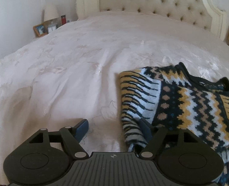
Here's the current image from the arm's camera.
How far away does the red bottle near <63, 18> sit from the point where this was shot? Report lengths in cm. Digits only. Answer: 98.4
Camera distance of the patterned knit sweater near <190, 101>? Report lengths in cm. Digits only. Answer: 13.9
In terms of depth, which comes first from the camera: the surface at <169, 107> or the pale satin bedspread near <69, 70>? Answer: surface at <169, 107>
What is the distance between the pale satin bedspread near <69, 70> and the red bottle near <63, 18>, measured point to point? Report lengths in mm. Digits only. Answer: 1227
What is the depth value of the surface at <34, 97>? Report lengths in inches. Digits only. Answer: 5.8
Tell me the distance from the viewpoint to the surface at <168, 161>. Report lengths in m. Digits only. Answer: 0.050
